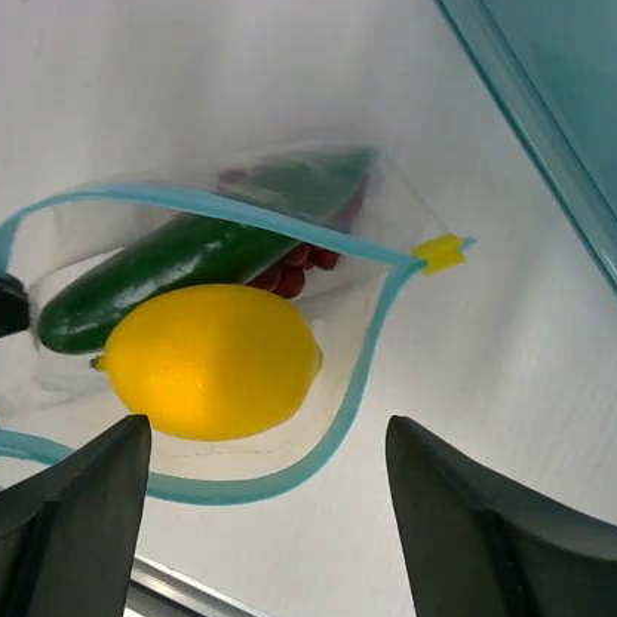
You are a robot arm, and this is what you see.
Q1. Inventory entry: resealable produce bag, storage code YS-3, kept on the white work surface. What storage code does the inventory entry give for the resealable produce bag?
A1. The storage code given is YS-3.

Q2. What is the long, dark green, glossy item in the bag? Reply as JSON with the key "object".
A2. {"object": "cucumber"}

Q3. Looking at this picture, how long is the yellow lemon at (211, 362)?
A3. 3.5 in.

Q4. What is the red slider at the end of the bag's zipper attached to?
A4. The slider is actually yellow, and it is attached to the bag's blue zipper strip.

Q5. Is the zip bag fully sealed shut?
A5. No, the bag is open.

